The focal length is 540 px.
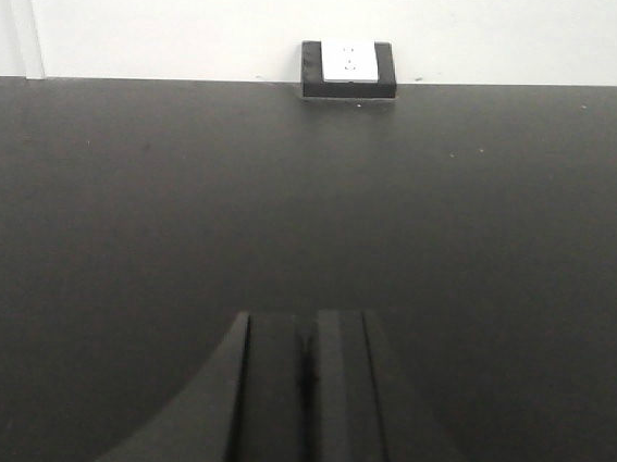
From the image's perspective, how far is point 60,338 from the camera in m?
0.349

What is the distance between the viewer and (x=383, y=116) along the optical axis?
0.754 metres

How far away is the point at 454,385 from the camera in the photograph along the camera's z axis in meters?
0.329

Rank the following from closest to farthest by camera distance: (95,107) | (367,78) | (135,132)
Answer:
1. (135,132)
2. (95,107)
3. (367,78)

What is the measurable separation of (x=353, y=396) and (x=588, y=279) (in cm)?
39.8

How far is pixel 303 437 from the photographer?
0.082m

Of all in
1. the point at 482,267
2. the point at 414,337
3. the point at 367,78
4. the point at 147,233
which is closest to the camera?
the point at 414,337

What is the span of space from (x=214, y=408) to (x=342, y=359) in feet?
0.081

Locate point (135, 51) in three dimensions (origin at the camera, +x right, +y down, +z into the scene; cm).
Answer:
(-27.9, -29.0, 85.9)

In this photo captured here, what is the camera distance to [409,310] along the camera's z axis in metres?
0.388

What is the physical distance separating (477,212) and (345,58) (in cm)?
42.1

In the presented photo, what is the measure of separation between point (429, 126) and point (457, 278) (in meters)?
0.354

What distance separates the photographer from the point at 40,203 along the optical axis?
1.649ft

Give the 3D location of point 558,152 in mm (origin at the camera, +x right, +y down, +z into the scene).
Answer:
(303, -95, 652)

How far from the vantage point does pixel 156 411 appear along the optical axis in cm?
30.3

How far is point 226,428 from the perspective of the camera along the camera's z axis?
79 mm

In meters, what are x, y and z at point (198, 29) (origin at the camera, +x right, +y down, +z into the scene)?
(-0.175, -0.321, 0.847)

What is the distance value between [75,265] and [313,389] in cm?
37.5

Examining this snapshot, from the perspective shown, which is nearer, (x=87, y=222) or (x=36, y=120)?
(x=87, y=222)

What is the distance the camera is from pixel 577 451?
0.293 m

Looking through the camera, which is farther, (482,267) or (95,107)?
(95,107)

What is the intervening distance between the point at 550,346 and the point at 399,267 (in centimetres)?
12.2

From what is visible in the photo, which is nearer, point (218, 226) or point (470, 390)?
point (470, 390)
